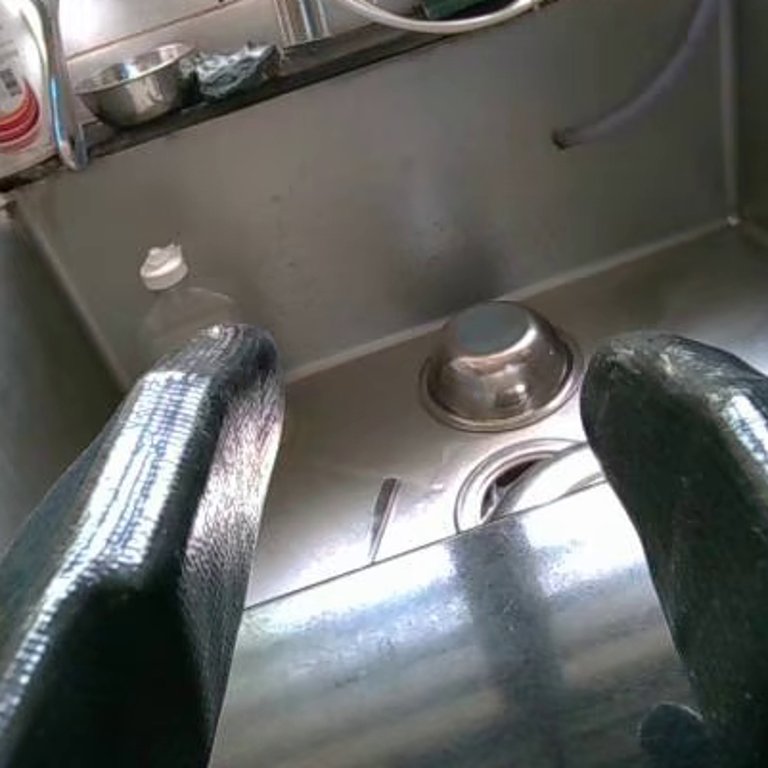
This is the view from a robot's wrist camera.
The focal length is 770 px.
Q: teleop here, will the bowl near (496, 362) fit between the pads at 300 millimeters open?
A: yes
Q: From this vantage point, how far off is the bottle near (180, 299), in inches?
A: 19.8 inches
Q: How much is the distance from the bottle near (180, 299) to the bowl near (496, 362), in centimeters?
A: 21.9 centimeters
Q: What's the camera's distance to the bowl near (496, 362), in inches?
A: 21.0 inches
